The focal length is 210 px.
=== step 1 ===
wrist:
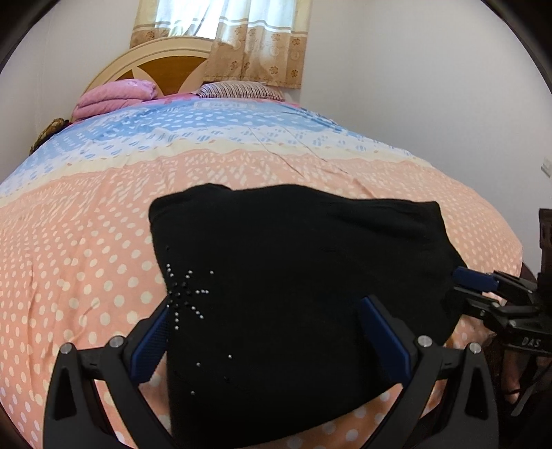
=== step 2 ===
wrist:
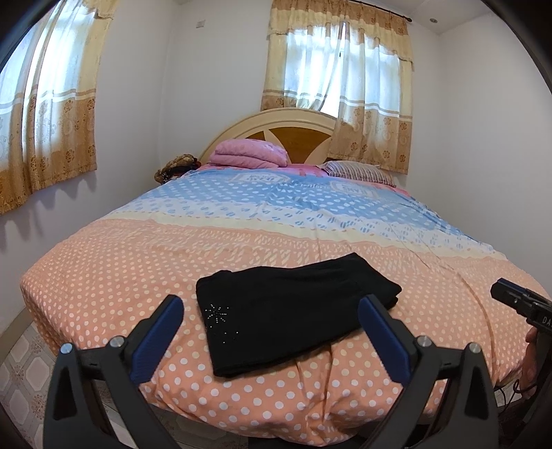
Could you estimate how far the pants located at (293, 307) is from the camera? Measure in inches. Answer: 10.9 in.
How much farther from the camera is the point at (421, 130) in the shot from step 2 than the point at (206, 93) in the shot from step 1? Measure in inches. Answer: 17.9 in.
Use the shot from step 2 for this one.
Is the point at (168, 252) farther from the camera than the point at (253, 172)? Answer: No.
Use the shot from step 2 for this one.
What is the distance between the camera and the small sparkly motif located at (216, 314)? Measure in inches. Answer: 10.2 in.
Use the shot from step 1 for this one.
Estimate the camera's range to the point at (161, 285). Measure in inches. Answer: 5.6 in.
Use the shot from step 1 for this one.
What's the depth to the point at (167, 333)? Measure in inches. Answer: 3.5 in.
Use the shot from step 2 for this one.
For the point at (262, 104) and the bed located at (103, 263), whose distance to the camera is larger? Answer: The point at (262, 104).
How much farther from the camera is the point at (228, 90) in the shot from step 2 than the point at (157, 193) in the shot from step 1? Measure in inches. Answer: 56.7 in.
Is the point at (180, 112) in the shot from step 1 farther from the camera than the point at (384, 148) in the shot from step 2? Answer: No.
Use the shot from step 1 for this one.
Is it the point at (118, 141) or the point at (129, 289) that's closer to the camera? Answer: The point at (129, 289).
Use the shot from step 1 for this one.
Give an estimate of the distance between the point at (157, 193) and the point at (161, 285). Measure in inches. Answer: 5.7 in.
